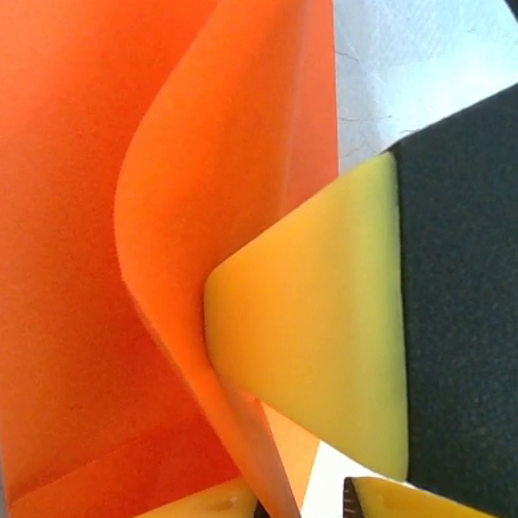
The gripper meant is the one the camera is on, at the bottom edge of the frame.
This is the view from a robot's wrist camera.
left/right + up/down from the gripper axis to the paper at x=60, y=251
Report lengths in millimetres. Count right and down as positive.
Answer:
[-40, -44]
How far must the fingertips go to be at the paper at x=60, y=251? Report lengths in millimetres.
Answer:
60
